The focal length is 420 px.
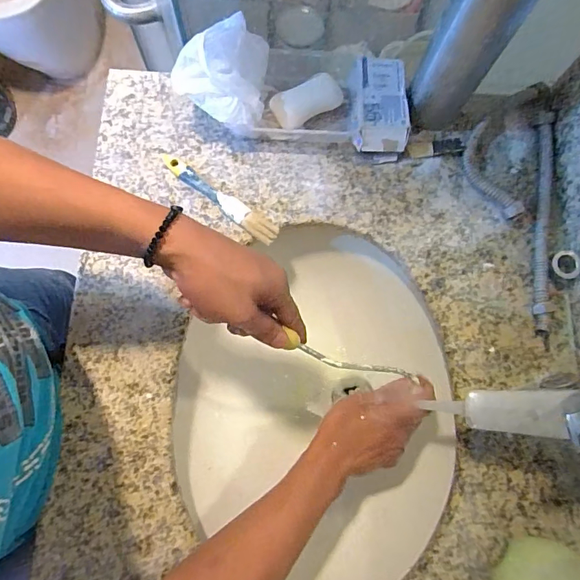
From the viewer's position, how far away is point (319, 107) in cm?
53.3

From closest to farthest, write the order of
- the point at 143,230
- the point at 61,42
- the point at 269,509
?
1. the point at 143,230
2. the point at 269,509
3. the point at 61,42

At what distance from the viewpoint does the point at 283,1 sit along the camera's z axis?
1.489 meters

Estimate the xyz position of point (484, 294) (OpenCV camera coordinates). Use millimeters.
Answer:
(236, 6, 512)

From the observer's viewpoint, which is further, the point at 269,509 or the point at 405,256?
the point at 405,256

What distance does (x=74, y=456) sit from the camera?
45.7 cm

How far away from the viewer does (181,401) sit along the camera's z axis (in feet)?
1.754

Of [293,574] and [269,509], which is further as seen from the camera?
[293,574]

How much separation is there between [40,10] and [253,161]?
1363mm

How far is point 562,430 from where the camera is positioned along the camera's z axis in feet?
1.164

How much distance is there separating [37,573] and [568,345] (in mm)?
630

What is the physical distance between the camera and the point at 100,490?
452mm

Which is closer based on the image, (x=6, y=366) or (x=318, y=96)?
(x=6, y=366)

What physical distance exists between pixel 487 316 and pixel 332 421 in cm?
22.4

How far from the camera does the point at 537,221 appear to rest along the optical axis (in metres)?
0.531

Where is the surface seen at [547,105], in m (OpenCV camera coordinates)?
(0.334, -0.240, 0.548)

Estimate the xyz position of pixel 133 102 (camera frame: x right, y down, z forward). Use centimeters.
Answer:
(-20.5, -24.5, 55.1)

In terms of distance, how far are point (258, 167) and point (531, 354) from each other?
401 mm

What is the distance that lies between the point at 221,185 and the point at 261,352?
0.237 m

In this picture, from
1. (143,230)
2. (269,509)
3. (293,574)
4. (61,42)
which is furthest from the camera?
(61,42)

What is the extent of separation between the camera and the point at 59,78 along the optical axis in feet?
5.047

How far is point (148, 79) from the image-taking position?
558 millimetres

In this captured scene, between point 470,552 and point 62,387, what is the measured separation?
477 millimetres
